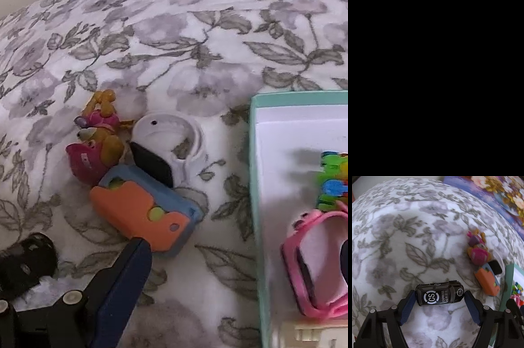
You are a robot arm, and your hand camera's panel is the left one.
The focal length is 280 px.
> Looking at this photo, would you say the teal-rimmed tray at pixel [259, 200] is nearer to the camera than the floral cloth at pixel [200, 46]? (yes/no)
Yes
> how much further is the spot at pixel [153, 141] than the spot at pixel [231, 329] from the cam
My estimate is 6.7 centimeters.
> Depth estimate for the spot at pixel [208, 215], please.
Looks like 18.0 centimeters.
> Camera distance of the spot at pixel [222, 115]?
I'd estimate 20.8 centimeters.
